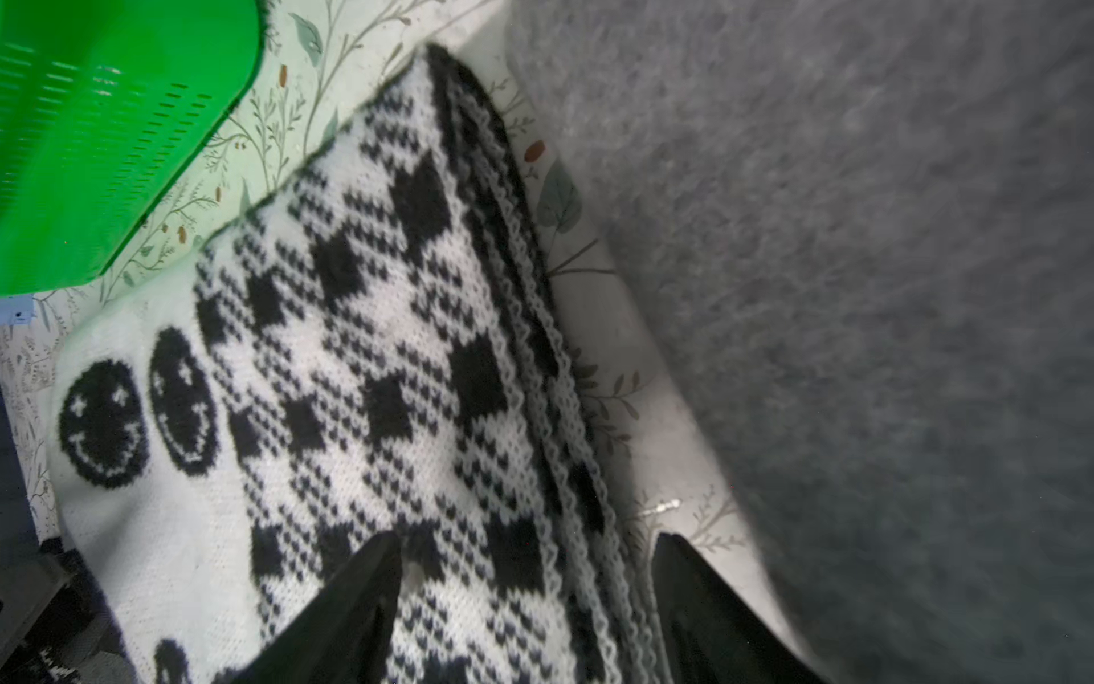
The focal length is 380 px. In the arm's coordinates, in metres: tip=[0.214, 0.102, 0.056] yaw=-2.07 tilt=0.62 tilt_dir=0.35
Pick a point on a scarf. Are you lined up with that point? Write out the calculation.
Scarf: pixel (366, 355)
Where the gripper would land if lowered vertically: (551, 535)
Gap right in the image ≈ -0.058 m
Gap up in the image ≈ 0.044 m
Image right, in the arm's axes = (cos(yaw), sin(yaw)) = (cos(-2.07), sin(-2.07)) = (-0.479, -0.878)
Image up, in the arm's axes = (-sin(yaw), cos(yaw)) = (0.878, -0.479)
Move = gap right × image right + gap up × image up = -0.058 × (-0.479, -0.878) + 0.044 × (0.878, -0.479) = (0.066, 0.030) m
Goal = tip + move = (0.214, 0.102) + (0.066, 0.030) = (0.280, 0.132) m
Length of the move = √(0.066² + 0.030²) = 0.072 m
Lined up (within 0.02 m)? 0.072 ≥ 0.02, so no
